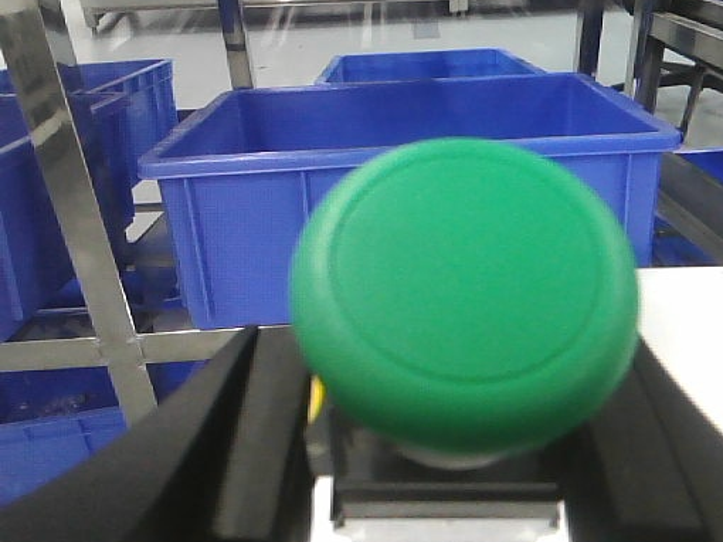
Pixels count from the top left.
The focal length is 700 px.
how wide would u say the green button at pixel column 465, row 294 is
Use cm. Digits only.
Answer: 4.0
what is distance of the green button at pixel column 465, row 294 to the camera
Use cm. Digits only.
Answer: 7.7
